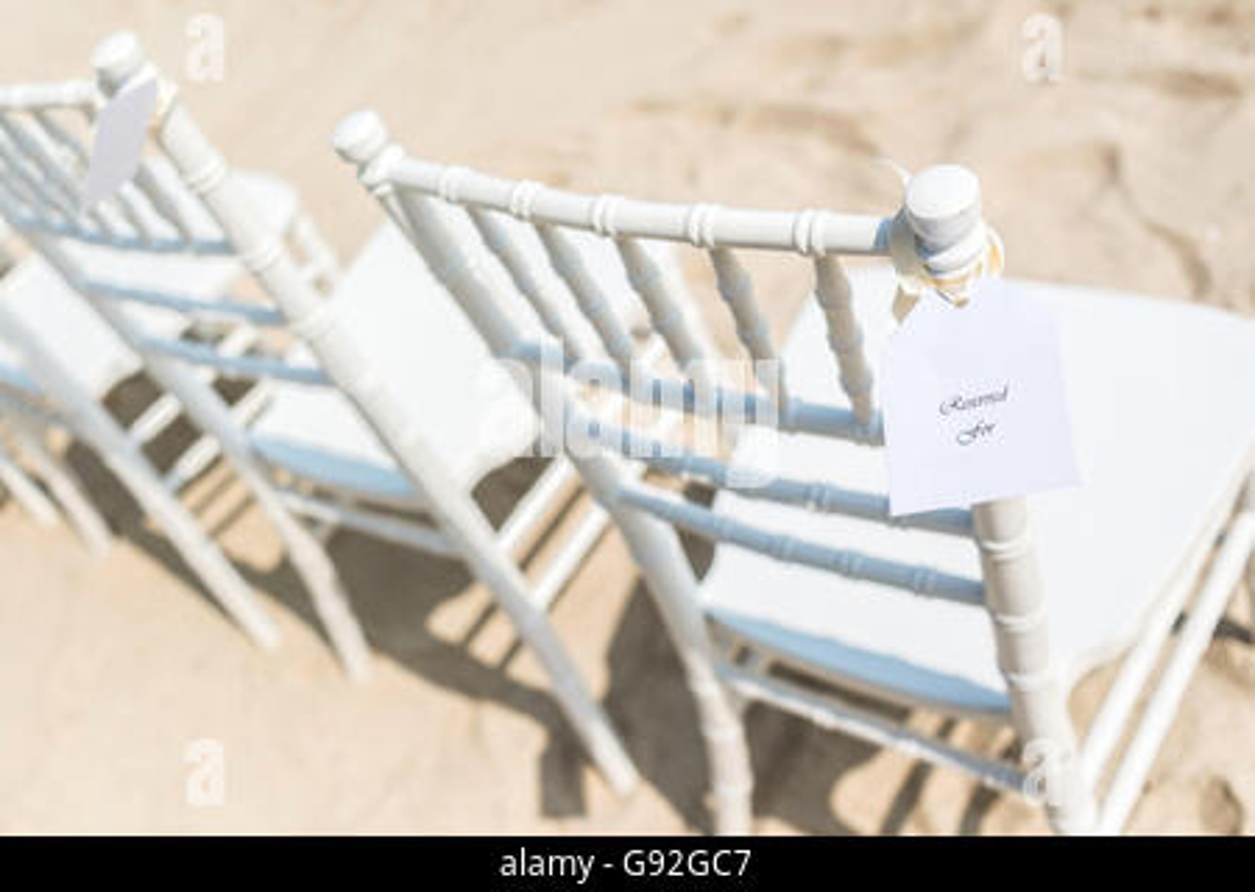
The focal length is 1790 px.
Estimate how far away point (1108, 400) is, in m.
1.11
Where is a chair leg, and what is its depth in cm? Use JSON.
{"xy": [542, 648], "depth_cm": 136.6}
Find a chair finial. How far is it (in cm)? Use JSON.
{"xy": [944, 204], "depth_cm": 70.7}
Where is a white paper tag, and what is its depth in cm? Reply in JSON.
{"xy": [974, 402], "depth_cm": 74.6}
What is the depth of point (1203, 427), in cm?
106.8
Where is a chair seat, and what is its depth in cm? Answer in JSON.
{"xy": [419, 374], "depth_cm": 141.4}
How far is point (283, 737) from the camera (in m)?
1.62
